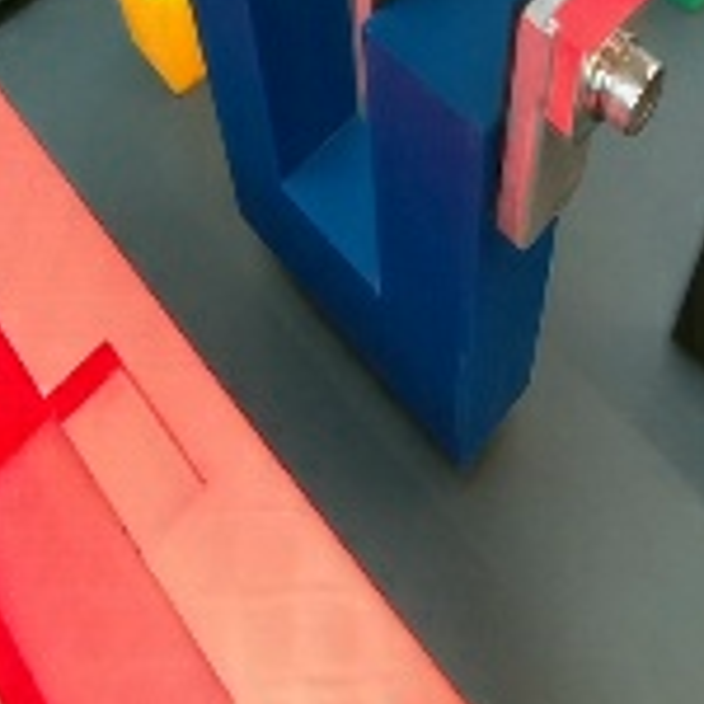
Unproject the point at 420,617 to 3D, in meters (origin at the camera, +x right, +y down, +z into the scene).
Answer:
(0.019, 0.054, 0.202)

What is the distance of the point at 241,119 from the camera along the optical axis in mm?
221

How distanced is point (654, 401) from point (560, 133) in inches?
4.47

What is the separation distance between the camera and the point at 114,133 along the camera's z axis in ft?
0.944

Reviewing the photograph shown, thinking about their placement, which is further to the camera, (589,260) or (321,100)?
(589,260)

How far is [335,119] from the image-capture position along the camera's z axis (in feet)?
0.742

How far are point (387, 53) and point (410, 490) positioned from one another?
10.6cm

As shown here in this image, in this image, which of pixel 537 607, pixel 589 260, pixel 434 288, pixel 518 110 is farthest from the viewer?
pixel 589 260

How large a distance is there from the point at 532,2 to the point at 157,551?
11.1cm

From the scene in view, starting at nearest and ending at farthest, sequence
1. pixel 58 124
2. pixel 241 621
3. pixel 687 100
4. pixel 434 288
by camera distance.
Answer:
1. pixel 241 621
2. pixel 434 288
3. pixel 687 100
4. pixel 58 124

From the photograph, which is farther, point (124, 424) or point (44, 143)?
point (44, 143)

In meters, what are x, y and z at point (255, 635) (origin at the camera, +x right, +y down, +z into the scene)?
(-0.019, 0.042, 0.150)

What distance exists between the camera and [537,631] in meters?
0.197

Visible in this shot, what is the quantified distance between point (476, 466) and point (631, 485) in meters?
0.045

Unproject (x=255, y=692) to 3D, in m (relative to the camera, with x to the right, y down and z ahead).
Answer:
(-0.018, 0.049, 0.146)

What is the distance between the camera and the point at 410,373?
0.692ft

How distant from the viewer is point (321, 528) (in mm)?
158

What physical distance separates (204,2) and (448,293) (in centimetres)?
9.3

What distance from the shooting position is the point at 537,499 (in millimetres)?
212

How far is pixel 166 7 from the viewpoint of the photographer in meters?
0.268

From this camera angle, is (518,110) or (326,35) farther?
(326,35)

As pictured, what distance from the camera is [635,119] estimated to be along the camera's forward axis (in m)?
0.115
